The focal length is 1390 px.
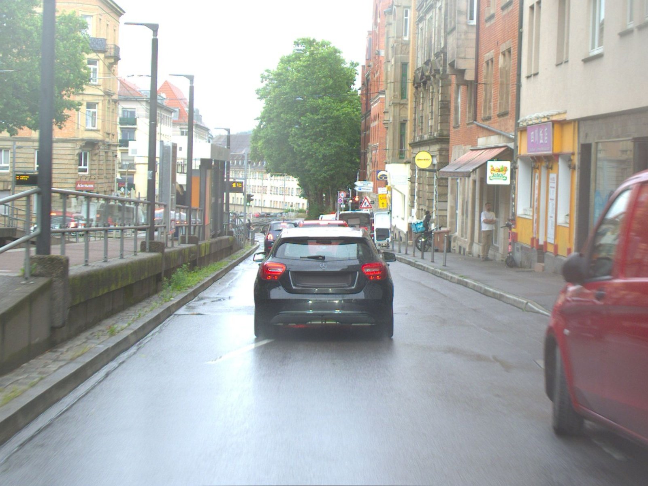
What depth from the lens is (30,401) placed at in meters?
10.2

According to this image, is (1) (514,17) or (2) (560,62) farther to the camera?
(1) (514,17)

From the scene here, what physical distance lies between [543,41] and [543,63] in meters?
0.65

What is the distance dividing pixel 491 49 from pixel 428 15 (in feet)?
100

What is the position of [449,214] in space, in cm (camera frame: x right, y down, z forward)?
(526, -117, 5820)

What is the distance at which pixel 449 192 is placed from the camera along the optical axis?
58.3 meters

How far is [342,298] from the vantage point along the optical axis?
16.5 metres

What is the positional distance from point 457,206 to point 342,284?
1803 inches

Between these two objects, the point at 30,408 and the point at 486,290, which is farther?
the point at 486,290

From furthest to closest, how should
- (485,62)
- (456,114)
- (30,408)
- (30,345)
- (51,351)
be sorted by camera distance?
(456,114) → (485,62) → (51,351) → (30,345) → (30,408)

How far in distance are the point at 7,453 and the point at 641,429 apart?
151 inches

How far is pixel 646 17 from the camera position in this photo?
83.6 ft

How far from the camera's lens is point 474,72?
52944mm

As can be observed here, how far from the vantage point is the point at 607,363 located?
337 inches

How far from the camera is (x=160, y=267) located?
22.2 meters

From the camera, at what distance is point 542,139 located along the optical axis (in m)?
36.5

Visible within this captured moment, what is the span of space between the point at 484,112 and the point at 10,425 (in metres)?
44.0

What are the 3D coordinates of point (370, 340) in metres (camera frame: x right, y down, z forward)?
(0.56, 1.18, 16.90)

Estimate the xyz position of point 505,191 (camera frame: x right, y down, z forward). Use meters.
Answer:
(6.11, -1.73, 46.88)

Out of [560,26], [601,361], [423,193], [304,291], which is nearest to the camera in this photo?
[601,361]

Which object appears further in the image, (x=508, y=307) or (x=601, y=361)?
(x=508, y=307)

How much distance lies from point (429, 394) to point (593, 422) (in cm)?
251

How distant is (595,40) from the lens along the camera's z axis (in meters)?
29.8
